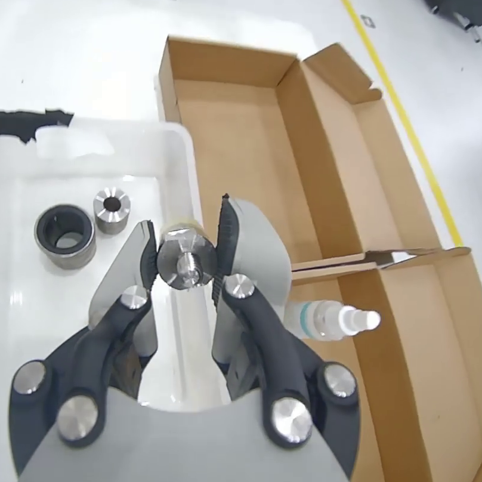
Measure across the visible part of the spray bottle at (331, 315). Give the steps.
Real size ≈ 3.9 cm
Edges: (331, 300), (331, 341)
Size in pixels = 341 - 300 = 41 px
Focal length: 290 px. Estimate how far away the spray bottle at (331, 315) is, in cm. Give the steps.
Distance from the camera = focal length · real size / size in pixels = 290 · 3.9 / 41 = 27.6 cm
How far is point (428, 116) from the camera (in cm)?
180.1
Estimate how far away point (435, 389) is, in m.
0.337
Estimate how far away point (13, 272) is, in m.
0.294
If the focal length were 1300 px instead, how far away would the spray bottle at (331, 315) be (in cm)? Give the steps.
Distance from the camera = focal length · real size / size in pixels = 1300 · 3.9 / 41 = 123.7 cm
